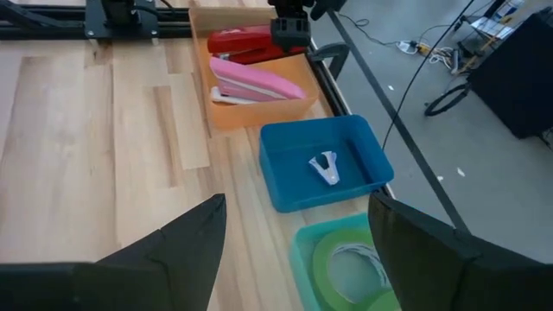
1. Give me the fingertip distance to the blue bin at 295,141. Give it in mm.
363 millimetres
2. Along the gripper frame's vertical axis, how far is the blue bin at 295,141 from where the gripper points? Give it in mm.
84 millimetres down
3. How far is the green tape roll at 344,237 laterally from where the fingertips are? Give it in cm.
8.8 centimetres to the right
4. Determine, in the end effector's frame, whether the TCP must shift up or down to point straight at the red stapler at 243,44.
Up
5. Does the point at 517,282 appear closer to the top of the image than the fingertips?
No
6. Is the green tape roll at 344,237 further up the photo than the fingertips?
No
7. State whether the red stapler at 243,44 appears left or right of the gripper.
Left
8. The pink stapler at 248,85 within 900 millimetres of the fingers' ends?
Yes
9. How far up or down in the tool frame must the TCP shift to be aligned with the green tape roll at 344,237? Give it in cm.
18.9 centimetres down
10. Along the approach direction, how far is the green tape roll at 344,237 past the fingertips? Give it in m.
0.236 metres
